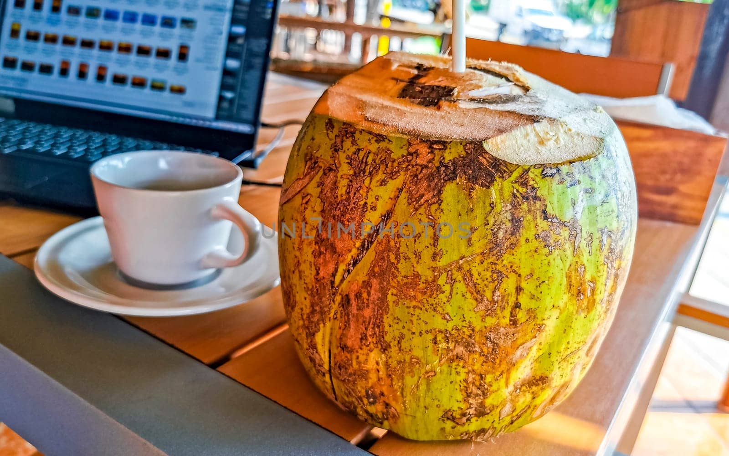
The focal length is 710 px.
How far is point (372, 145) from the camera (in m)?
0.33
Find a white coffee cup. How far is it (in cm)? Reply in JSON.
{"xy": [171, 215], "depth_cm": 42.2}
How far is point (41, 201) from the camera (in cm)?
55.7
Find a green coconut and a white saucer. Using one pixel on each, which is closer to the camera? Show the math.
Green coconut: pixel (454, 245), depth ~ 31.7 cm
White saucer: pixel (111, 293), depth ~ 43.8 cm
Depths: 31.7 < 43.8
Closer to the camera: green coconut
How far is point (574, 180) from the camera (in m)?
0.33
